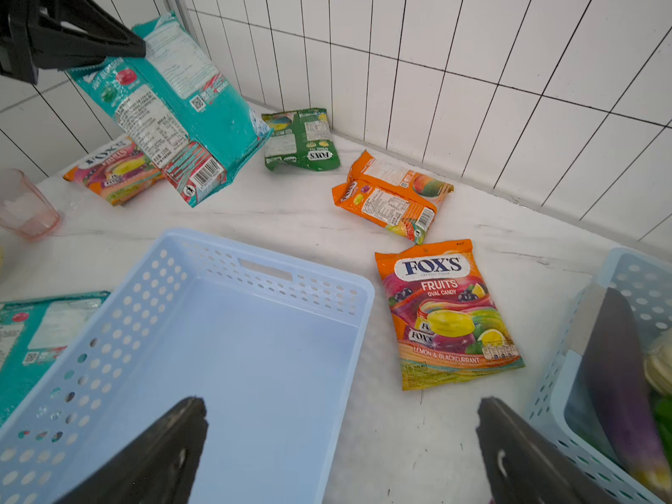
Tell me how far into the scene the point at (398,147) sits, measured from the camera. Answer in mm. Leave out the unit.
557
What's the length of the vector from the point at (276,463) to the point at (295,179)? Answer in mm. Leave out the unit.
384
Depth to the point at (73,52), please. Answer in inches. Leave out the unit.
8.4
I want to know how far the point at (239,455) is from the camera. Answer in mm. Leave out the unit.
272
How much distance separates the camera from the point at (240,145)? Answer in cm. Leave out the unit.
28.4
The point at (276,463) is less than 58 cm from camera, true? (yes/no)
yes
